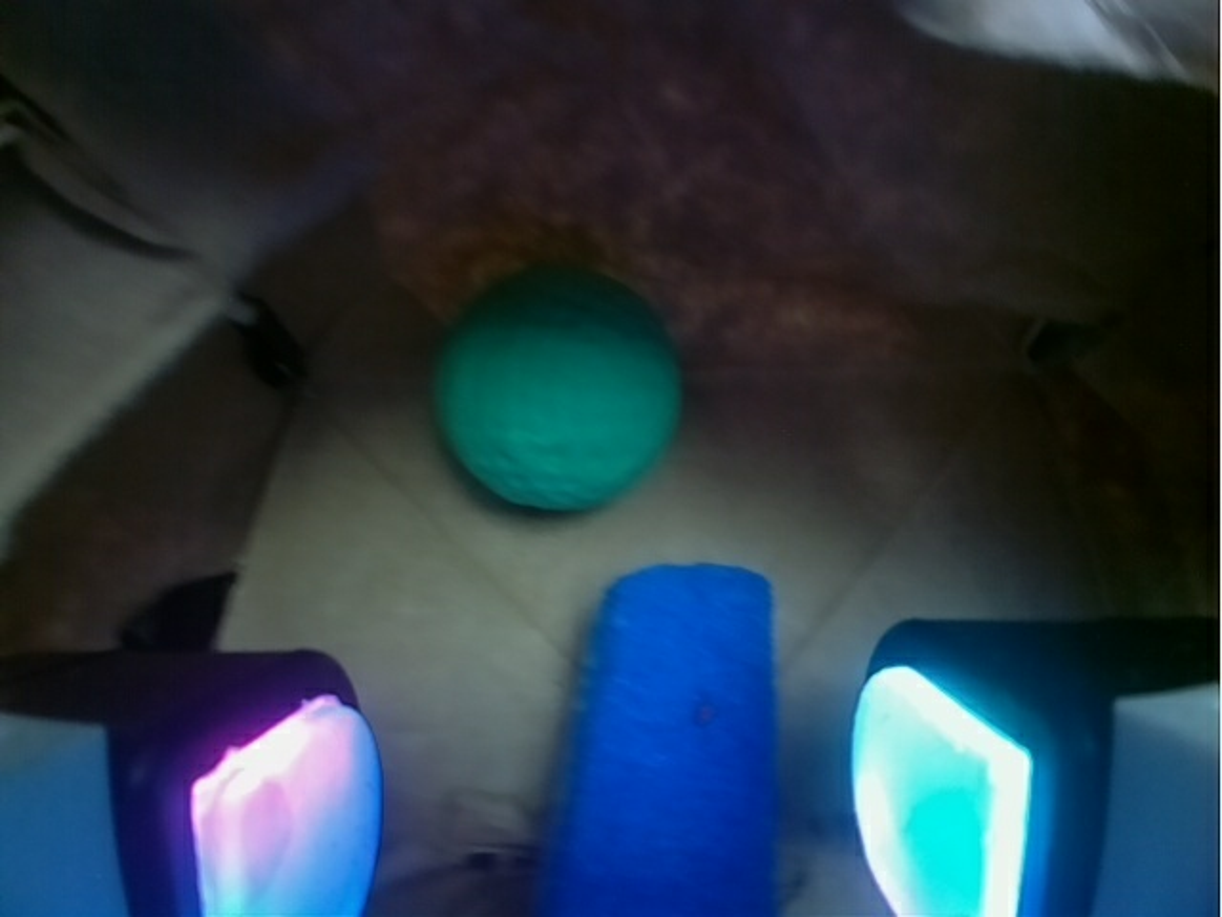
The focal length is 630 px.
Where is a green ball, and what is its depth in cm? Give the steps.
Position in the image: (558, 386)
Edges: (466, 472), (648, 306)
Span in pixels = sqrt((648 - 466)^2 + (472 - 306)^2) = 246 px
Actual span: about 3.9 cm
Distance from the camera = focal length * actual span / span in pixels = 630 * 3.9 / 246 = 10.0 cm
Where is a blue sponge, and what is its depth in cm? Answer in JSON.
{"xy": [667, 747], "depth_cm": 7.7}
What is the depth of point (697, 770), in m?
0.076
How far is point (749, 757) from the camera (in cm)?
7.8
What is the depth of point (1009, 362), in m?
0.123
